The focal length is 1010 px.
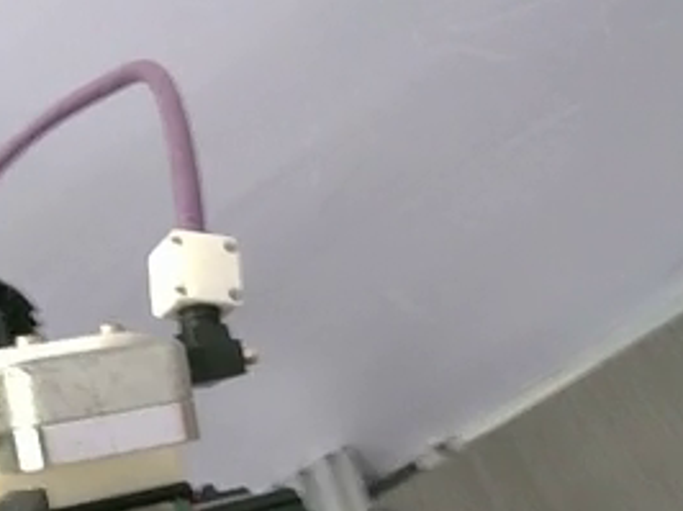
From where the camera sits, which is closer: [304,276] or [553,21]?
[553,21]

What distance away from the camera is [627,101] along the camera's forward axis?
80.0 centimetres

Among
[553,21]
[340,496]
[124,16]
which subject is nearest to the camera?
[124,16]

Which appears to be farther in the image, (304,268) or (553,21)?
(304,268)

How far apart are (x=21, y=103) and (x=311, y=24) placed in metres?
0.208

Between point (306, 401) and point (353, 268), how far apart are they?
13.6cm

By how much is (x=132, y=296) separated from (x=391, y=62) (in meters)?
0.264

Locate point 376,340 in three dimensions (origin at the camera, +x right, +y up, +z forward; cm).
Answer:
(2.8, -7.3, 86.1)

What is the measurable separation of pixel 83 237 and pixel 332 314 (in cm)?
21.4

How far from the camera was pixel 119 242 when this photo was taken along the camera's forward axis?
768mm

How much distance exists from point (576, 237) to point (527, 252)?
0.041m

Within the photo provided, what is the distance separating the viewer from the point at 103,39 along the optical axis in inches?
27.26

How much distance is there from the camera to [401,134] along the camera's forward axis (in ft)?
2.538

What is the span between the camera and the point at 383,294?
2.752ft

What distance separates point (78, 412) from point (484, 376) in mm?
722

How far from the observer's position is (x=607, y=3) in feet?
2.491

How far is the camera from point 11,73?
69.0 cm

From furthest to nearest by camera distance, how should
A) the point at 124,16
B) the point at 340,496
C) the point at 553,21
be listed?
the point at 340,496
the point at 553,21
the point at 124,16

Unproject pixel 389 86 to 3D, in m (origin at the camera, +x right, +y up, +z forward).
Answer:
(0.032, 0.119, 0.753)

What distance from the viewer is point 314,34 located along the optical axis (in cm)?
72.4

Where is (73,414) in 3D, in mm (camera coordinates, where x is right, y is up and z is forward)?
(-57, -33, 206)

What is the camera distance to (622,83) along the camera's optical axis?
792mm

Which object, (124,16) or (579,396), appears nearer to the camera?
(124,16)
